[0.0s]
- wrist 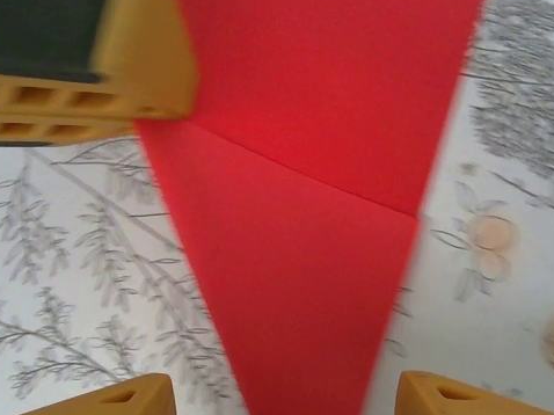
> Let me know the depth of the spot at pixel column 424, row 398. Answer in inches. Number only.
3.0
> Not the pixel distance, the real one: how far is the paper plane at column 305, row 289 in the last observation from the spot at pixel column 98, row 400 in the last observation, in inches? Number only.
2.8
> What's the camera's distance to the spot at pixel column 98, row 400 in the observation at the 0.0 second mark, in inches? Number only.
3.0
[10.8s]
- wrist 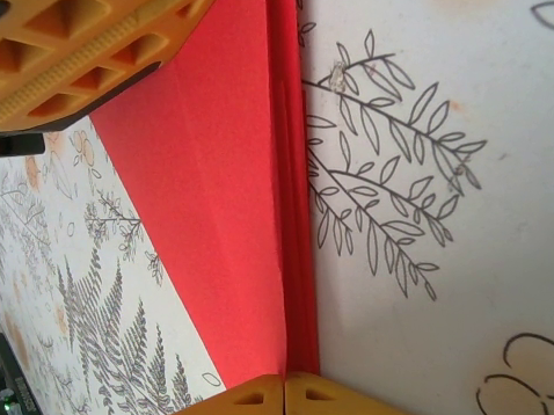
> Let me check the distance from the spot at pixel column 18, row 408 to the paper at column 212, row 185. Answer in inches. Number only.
14.8
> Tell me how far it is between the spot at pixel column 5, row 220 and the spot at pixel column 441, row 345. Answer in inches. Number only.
12.8
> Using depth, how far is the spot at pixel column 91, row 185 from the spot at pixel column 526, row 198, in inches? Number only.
5.9
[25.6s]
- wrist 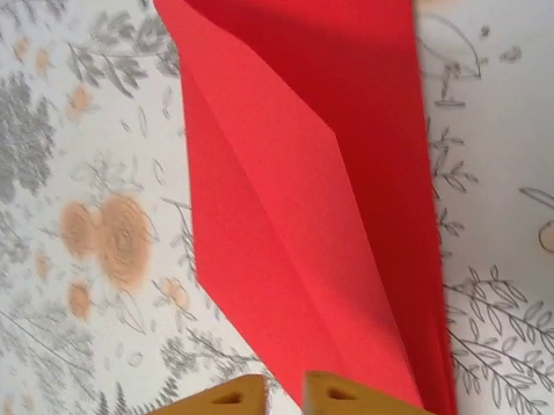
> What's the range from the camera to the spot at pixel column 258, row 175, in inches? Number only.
5.7
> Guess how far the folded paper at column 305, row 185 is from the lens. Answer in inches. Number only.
5.2
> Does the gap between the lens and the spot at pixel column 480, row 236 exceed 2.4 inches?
Yep.
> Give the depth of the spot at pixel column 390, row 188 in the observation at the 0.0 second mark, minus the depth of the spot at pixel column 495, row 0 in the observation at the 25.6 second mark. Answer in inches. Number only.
1.3
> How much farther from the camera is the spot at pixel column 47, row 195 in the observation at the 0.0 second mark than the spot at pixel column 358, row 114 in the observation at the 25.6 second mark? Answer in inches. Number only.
1.3
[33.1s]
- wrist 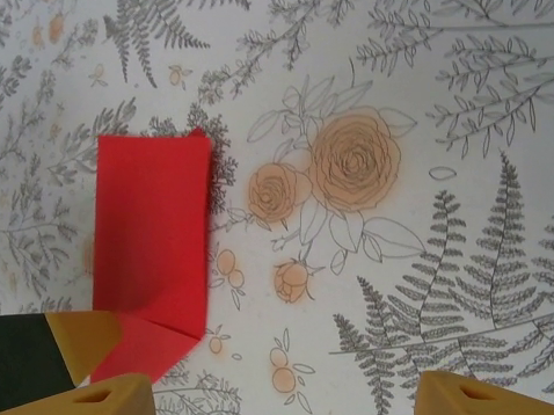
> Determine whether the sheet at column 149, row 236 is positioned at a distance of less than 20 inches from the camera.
Yep.
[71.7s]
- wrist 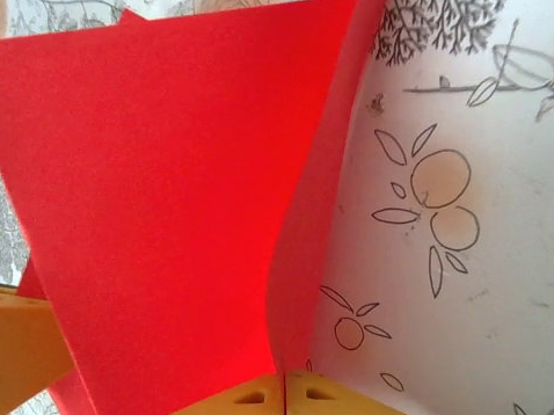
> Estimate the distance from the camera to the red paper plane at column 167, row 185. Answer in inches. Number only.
4.0
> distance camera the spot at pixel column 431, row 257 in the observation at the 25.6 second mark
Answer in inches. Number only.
4.9
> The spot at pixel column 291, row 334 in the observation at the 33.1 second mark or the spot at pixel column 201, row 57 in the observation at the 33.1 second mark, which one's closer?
spot at pixel column 291, row 334 in the observation at the 33.1 second mark
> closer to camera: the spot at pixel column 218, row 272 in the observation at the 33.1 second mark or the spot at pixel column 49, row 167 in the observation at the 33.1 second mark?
spot at pixel column 218, row 272 in the observation at the 33.1 second mark
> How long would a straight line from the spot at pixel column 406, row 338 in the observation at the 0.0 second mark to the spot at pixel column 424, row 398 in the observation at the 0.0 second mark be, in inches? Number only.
2.2
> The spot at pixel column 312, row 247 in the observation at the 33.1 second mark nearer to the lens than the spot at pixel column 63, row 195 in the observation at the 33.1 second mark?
Yep.
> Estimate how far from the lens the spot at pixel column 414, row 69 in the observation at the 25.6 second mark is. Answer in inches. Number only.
4.9
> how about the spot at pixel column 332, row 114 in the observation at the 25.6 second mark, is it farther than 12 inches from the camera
Nope.
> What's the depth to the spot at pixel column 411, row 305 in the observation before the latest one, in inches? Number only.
6.5
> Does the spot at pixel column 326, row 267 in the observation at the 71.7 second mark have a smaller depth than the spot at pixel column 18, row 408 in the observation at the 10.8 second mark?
Yep.
